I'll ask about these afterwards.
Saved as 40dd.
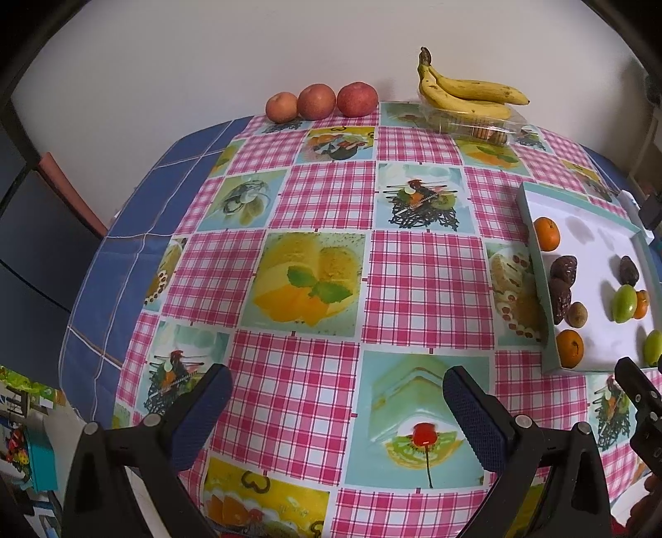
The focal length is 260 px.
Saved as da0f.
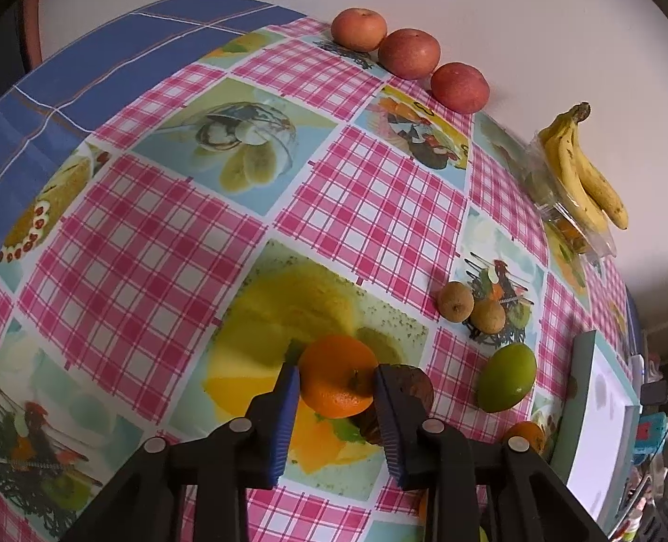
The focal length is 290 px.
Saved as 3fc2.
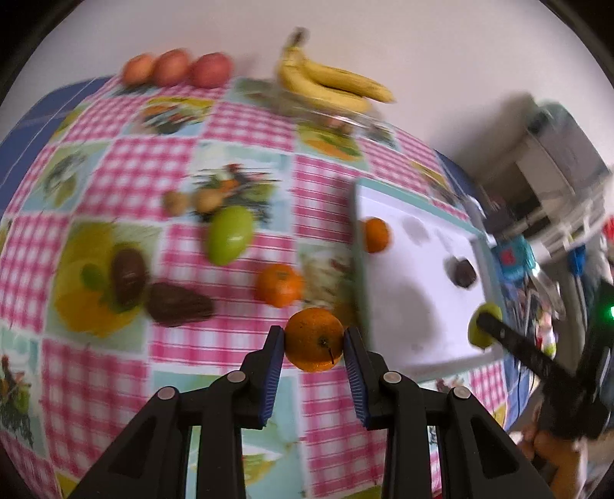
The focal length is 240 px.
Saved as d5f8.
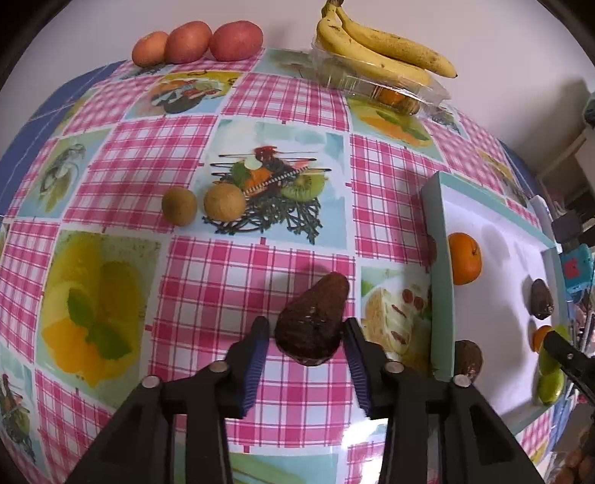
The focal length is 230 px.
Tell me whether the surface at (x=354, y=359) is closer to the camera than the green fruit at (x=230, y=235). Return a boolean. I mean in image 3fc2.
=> true
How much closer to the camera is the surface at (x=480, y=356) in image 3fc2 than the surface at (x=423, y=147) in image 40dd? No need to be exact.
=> 5 centimetres
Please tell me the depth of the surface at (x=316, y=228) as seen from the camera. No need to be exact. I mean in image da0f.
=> 17 centimetres
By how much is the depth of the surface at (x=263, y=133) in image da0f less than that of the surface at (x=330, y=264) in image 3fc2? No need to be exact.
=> 5 centimetres
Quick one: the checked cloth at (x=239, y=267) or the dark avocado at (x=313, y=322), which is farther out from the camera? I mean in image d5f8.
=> the checked cloth
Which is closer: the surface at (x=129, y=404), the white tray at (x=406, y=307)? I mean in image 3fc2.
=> the surface at (x=129, y=404)
